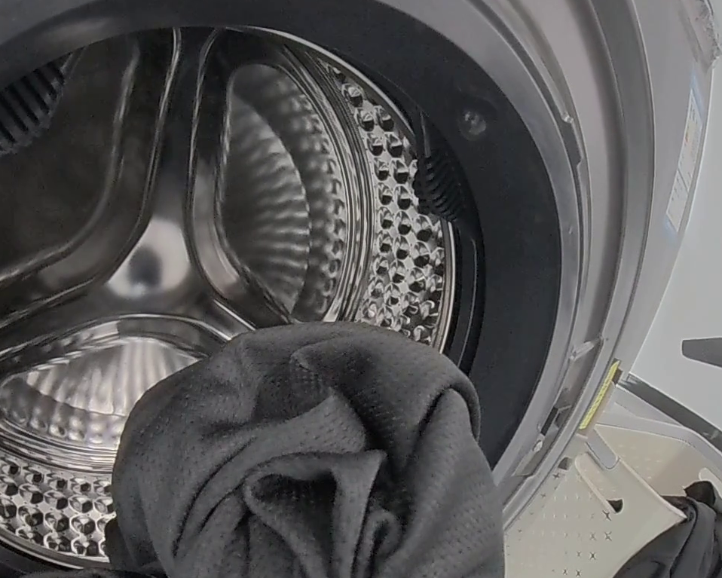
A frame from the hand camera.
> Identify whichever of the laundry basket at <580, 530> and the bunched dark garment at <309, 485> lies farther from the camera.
The laundry basket, I'd say.
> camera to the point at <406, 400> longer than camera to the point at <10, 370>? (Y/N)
N.
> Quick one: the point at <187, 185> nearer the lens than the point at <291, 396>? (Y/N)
N.
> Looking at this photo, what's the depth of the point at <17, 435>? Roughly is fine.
Its depth is about 283 millimetres.
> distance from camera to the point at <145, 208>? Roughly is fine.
It's roughly 307 millimetres from the lens.
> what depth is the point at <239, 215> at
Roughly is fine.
Roughly 377 millimetres from the viewpoint.
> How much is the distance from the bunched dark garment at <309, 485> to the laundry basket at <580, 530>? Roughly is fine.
My estimate is 637 millimetres.
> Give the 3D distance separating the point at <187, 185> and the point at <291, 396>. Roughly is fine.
Approximately 321 millimetres.
